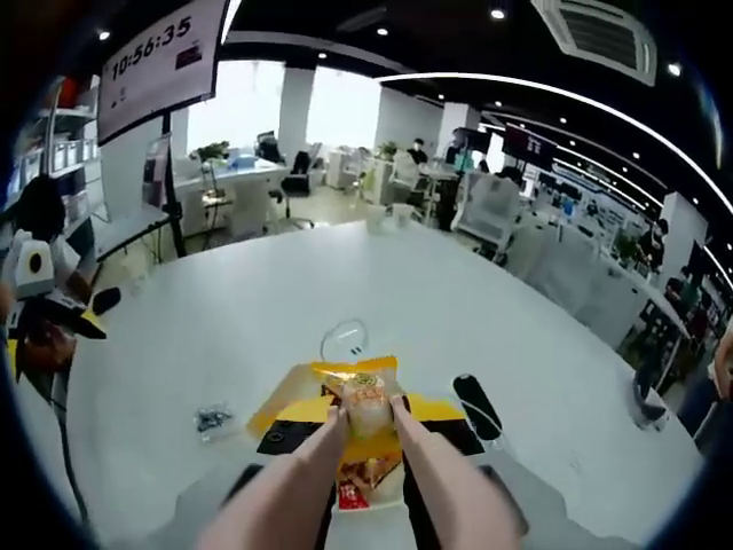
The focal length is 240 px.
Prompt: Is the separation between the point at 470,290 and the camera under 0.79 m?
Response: yes

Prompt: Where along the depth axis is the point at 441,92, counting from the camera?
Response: I'd say 4.27 m.

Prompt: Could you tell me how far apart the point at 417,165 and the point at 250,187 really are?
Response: roughly 2.12 m

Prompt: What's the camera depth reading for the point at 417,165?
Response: Its depth is about 2.95 m.

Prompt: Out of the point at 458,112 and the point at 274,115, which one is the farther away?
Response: It would be the point at 458,112.

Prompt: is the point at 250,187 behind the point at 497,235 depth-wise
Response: yes

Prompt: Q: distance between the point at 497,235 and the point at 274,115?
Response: Approximately 4.38 m.

